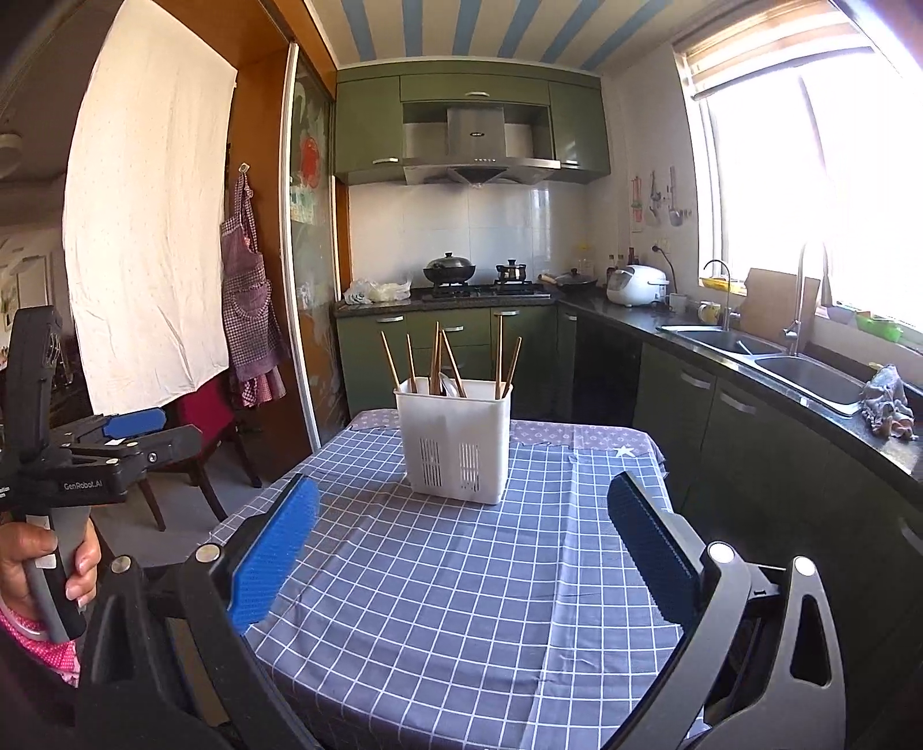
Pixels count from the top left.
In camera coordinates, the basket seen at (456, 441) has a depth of 43.7 cm.
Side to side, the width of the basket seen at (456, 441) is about 13.9 cm.
